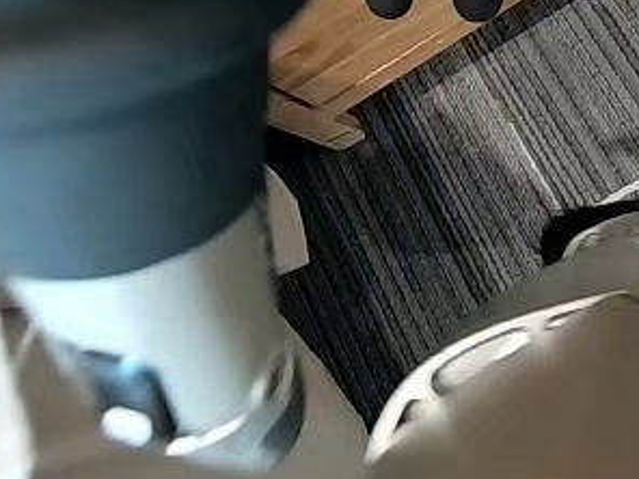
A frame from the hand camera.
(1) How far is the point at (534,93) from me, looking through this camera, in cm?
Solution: around 55.8 cm
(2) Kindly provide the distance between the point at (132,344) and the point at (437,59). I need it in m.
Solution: around 0.558 m
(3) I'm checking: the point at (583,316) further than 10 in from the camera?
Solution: no
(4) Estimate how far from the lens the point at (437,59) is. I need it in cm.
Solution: around 59.3 cm
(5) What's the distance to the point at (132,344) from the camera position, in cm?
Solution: around 8.3 cm
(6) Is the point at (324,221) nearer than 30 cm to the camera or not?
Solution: no
